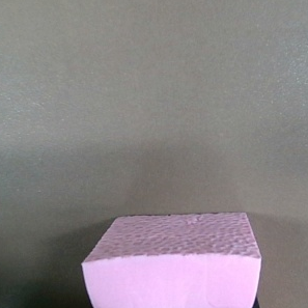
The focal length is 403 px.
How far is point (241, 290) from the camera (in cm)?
13.1
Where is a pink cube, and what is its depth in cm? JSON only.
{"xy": [172, 271], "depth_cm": 12.9}
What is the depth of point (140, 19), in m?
0.180
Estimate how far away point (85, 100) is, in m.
0.183
